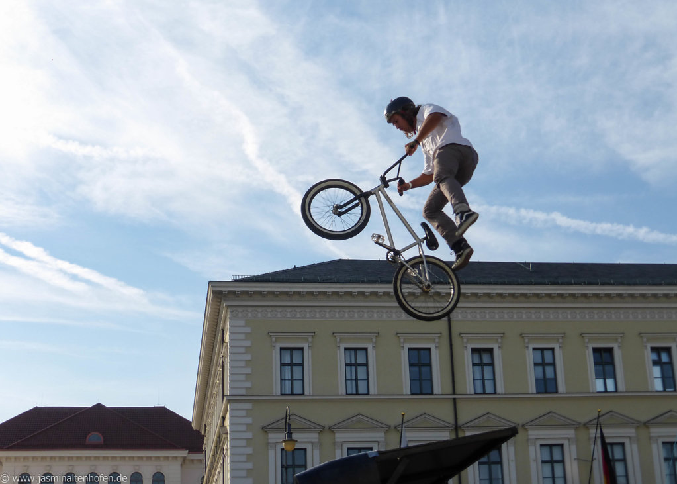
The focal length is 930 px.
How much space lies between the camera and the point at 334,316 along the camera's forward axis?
115 feet

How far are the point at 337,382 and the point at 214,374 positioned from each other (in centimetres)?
1403

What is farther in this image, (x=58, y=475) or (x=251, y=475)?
(x=58, y=475)

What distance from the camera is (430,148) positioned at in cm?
998

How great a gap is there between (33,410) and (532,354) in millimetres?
56160

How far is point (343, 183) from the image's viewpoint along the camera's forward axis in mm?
10492

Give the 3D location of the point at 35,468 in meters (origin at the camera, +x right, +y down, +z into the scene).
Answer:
(-21.89, 16.34, 67.38)

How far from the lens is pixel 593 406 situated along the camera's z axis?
116ft

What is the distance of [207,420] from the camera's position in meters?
57.5

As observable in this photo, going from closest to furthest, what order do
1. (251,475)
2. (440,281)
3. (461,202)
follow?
(461,202) < (440,281) < (251,475)

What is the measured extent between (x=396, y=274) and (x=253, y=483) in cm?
2439

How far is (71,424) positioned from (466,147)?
220 ft

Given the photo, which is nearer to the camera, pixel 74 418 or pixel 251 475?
pixel 251 475

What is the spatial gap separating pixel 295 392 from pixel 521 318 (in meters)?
9.21

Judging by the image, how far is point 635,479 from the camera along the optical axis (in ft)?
112

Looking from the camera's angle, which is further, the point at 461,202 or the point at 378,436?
the point at 378,436

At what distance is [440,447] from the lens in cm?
784

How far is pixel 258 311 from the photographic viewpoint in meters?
34.8

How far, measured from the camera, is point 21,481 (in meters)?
67.2

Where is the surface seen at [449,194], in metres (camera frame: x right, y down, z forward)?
(1.13, -0.48, 9.52)

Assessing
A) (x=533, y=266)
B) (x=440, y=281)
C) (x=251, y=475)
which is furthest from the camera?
(x=533, y=266)

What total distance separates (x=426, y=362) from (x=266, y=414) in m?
6.34

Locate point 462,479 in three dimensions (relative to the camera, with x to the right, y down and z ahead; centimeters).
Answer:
(448, 856, 3362)
